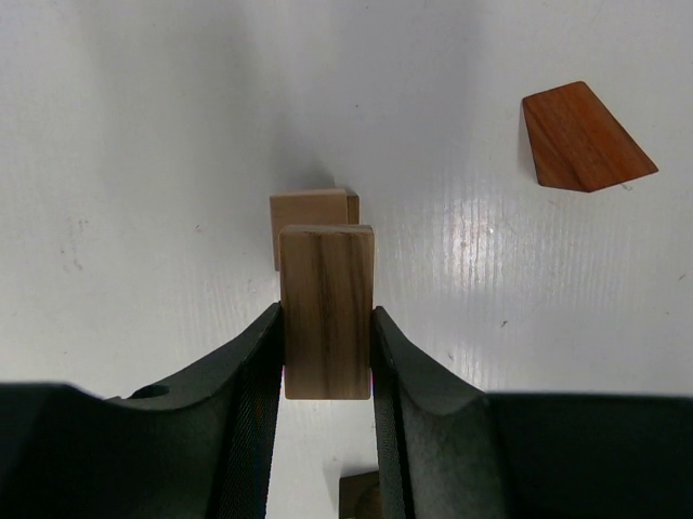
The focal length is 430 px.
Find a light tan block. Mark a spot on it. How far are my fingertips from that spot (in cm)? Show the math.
Where the fingertips would meet: pixel (328, 312), depth: about 14.9 cm
Light tan block: pixel (327, 283), depth: about 13.4 cm
Ahead = object depth - fingertip depth = 13.4 - 14.9 = -1.5 cm
Right of the fingertips: about 0.0 cm
Down from the fingertips: about -1.1 cm
Straight-line distance = sqrt(ahead^2 + right^2 + down^2) = sqrt((-1.5)^2 + 0.0^2 + (-1.1)^2) = 1.9 cm
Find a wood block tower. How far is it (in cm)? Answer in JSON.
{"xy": [311, 212], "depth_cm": 16.3}
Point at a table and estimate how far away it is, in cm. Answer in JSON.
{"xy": [141, 130], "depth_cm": 19.7}
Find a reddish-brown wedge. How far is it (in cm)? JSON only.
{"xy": [585, 138], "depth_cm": 17.4}
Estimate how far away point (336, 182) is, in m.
0.203
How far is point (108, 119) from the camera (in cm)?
19.6
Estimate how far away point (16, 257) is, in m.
0.212
